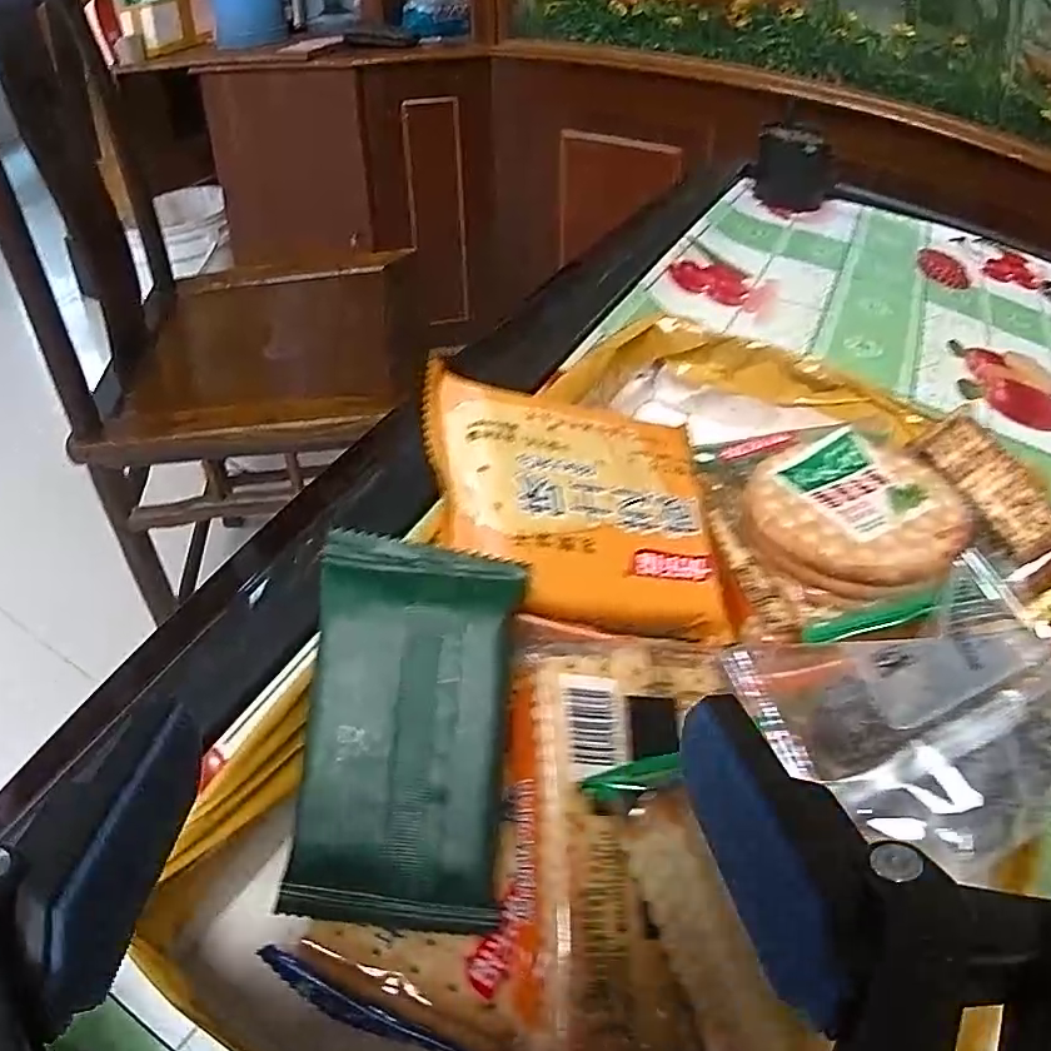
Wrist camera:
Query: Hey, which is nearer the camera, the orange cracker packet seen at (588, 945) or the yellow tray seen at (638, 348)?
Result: The orange cracker packet.
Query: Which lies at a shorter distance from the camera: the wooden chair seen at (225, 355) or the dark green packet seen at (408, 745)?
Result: The dark green packet.
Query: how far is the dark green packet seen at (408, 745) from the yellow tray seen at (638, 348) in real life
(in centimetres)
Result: Approx. 18.8 cm.
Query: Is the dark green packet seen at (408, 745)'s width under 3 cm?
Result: Nope.
